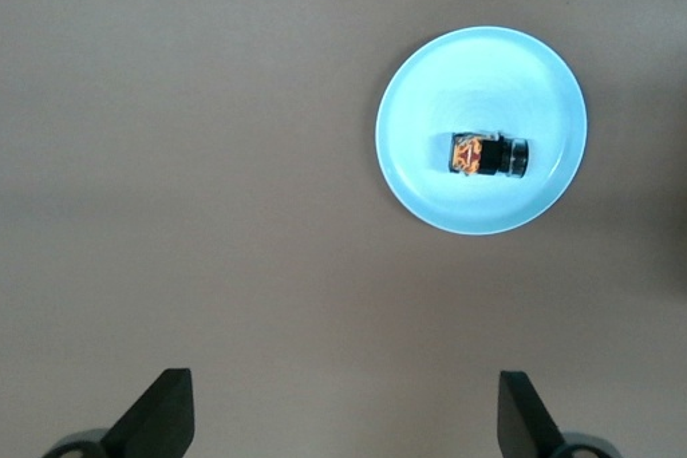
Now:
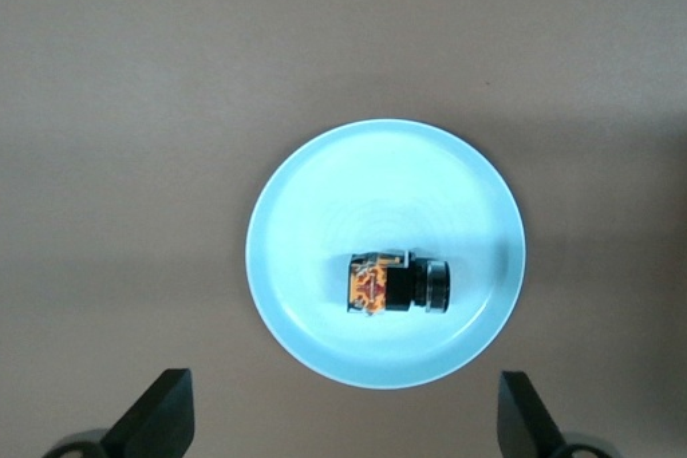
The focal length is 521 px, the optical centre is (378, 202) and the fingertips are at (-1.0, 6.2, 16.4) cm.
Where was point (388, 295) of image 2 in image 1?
[481, 161]
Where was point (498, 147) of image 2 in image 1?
[572, 53]
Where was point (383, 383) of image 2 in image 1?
[473, 231]
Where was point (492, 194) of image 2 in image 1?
[563, 90]
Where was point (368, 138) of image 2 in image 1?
[471, 42]
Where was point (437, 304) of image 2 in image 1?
[516, 171]
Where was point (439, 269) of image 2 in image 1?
[521, 145]
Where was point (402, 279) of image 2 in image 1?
[492, 150]
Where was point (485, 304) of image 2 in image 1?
[552, 173]
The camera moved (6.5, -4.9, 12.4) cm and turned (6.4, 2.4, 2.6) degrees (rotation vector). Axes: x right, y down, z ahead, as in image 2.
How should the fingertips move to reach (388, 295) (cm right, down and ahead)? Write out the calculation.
In image 1: (481, 161)
Lens distortion: small
Corrected for the turn = (481, 161) rotated by (-6.4, -2.4, -2.6) degrees = (458, 215)
Shift in y = 215 - 295 = -80 px
Pixels from centre = 215 - 202 = 13 px
Depth = (focal length * move down - pixels from centre * move ahead) / shift = (521 * (-4.9) - 13 * 12.4) / (-80) = (-2552.9 - 161.2) / (-80) = -2714.1 / (-80) = 33.9 cm
Right of the camera = (x - centre x) * depth / focal length = (388 - 378) * 33.9 / 521 = 0.7 cm
Down from the camera = (y - centre y) * depth / focal length = (295 - 202) * 33.9 / 521 = 6.1 cm
From the fingertips = (right, down, depth) - fingertips = (0.7, 6.1, 33.9) - (-1.0, 6.2, 16.4) = (1.7, -0.1, 17.5) cm
Between the fingers? no
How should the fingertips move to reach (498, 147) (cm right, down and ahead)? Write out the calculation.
In image 1: (572, 53)
Lens distortion: small
Corrected for the turn = (572, 53) rotated by (-6.4, -2.4, -2.6) degrees = (538, 108)
Shift in x = 538 - 498 = 40 px
Pixels from centre = 538 - 378 = 160 px
Depth = (focal length * move right - pixels from centre * move ahead) / shift = (521 * 6.5 - 160 * 12.4) / 40 = (3386.5 - 1984) / 40 = 1402.5 / 40 = 35.1 cm
Right of the camera = (x - centre x) * depth / focal length = (498 - 378) * 35.1 / 521 = 8.1 cm
Down from the camera = (y - centre y) * depth / focal length = (147 - 202) * 35.1 / 521 = -3.7 cm
From the fingertips = (right, down, depth) - fingertips = (8.1, -3.7, 35.1) - (-1.0, 6.2, 16.4) = (9.1, -9.9, 18.7) cm
Between the fingers? no
